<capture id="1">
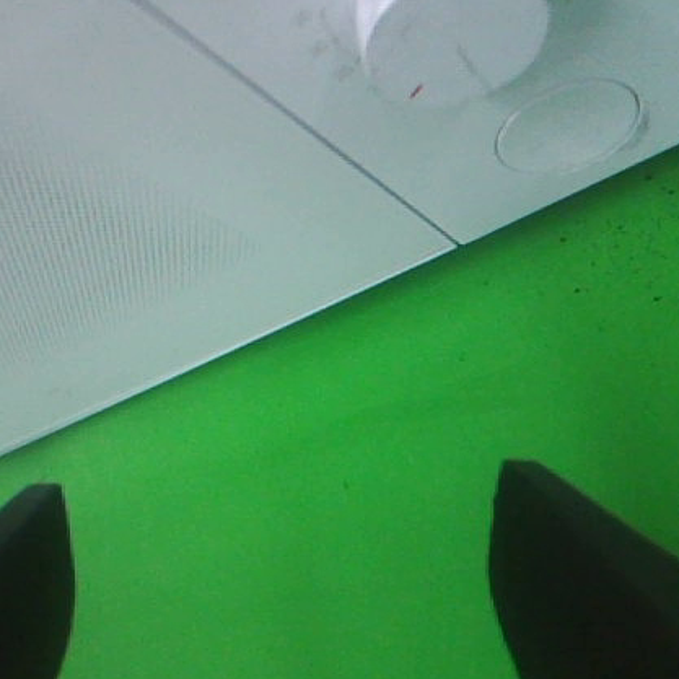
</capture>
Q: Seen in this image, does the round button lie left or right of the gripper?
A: right
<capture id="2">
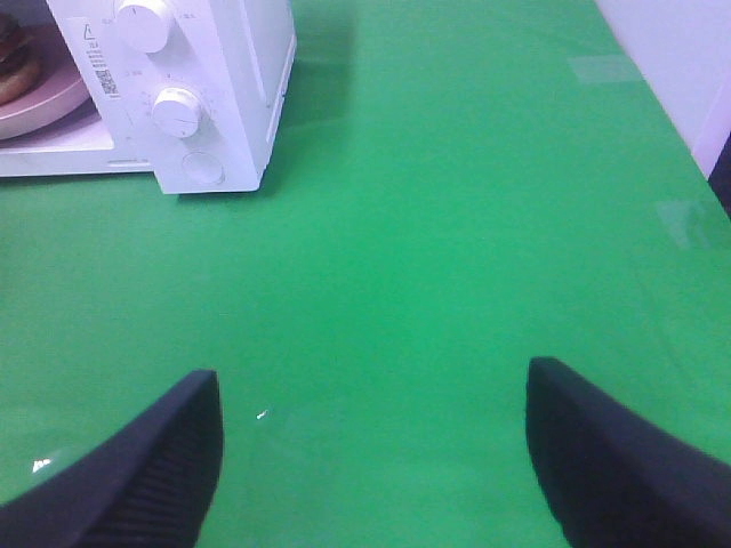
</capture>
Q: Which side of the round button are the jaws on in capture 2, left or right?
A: right
